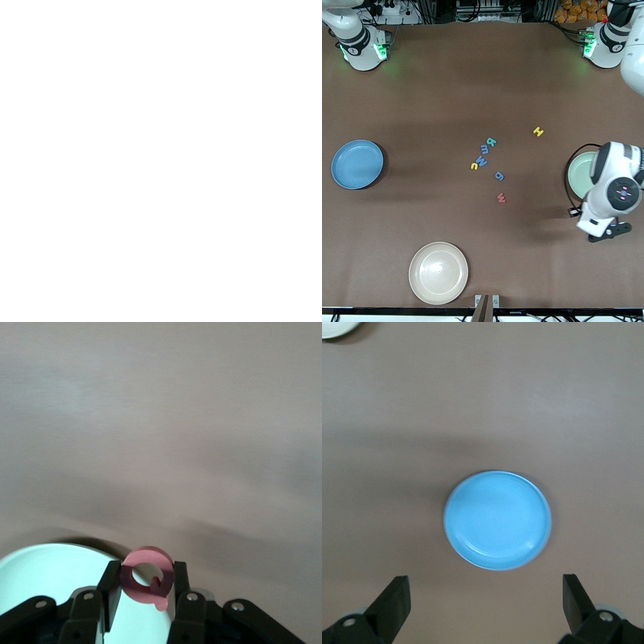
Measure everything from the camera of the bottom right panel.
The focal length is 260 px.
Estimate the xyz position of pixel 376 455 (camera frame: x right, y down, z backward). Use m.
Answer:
(-0.200, -0.051, -0.508)

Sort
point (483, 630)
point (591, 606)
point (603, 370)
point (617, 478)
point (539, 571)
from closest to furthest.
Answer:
point (591, 606) → point (603, 370) → point (617, 478) → point (539, 571) → point (483, 630)

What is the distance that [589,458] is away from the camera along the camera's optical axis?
18.35 inches

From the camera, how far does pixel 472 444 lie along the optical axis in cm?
48.4

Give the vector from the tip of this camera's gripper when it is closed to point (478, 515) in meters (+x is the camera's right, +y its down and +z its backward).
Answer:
(-0.010, 0.003, -0.341)

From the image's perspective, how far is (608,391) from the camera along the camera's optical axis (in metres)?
0.438

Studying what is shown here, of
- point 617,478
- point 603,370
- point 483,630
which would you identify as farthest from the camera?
point 483,630

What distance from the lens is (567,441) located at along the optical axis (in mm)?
464

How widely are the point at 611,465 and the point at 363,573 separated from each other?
21.74 inches

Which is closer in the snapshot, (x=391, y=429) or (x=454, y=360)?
(x=454, y=360)

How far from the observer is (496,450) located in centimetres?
48.1

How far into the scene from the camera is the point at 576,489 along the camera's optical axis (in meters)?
0.481

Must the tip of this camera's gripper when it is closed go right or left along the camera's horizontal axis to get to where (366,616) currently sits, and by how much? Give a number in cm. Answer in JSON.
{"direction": "left", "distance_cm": 5.3}

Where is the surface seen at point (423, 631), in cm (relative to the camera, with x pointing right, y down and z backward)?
(-13.1, 33.1, -58.4)

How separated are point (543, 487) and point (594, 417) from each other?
159 millimetres

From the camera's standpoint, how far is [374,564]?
56.0 cm

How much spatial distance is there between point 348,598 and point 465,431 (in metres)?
0.447

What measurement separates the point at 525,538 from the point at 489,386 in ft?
0.958

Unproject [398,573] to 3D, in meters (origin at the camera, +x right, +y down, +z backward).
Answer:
(-0.176, 0.190, -0.559)

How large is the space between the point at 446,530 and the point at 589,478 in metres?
0.288

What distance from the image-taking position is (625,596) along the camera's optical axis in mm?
516

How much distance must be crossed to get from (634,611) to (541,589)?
0.208 metres

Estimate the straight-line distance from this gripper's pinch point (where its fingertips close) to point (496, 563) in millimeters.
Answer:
363

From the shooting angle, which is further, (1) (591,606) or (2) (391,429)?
(2) (391,429)

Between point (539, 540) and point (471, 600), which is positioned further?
point (471, 600)

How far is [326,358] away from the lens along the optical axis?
1.569 ft

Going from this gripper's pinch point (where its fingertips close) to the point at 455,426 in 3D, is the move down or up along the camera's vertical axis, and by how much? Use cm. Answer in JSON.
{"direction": "up", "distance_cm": 16.4}
